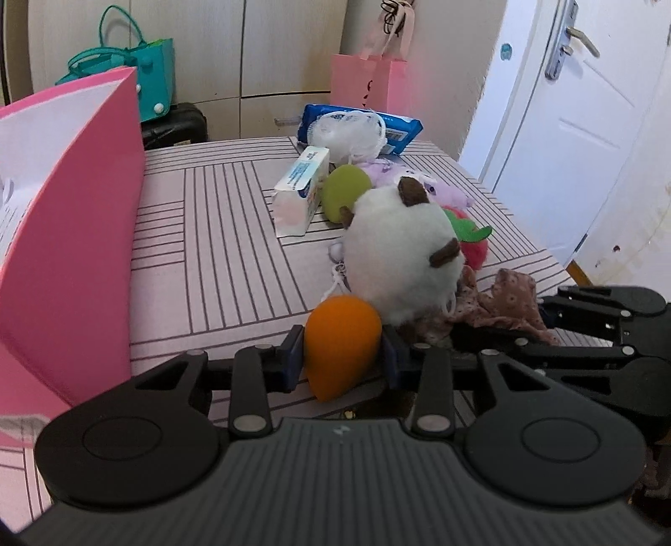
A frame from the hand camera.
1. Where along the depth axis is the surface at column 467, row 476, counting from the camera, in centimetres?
4.3
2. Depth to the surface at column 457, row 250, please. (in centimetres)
15.2
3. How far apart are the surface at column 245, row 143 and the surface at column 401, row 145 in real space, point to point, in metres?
0.185
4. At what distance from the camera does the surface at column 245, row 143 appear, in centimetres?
34.3
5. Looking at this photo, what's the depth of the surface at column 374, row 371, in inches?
6.6
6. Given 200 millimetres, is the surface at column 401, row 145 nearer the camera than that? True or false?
false
